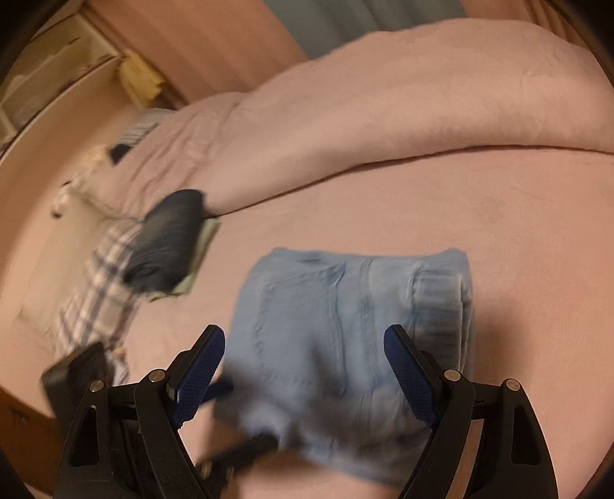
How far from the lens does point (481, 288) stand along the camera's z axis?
6.35 inches

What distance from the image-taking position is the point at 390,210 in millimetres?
265

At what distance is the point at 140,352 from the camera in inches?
15.35

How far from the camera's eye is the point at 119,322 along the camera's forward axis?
0.463 meters

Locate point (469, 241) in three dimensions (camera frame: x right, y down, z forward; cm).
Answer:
(15.5, -2.0, 18.9)

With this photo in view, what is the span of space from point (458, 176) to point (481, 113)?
0.294ft

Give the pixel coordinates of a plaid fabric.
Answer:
(96, 291)

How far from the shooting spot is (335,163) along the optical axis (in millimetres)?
318

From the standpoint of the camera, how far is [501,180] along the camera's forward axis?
19.3cm

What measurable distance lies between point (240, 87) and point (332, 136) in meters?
1.116

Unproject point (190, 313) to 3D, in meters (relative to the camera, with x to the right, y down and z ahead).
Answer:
(-0.198, 0.087, 0.362)

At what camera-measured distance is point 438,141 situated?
0.234 m

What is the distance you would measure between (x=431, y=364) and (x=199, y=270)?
0.428 metres

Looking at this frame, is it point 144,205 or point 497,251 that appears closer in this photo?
point 497,251

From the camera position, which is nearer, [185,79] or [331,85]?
[331,85]

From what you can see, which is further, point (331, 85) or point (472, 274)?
point (331, 85)

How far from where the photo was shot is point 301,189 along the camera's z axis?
393 mm

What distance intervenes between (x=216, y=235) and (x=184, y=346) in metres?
0.241
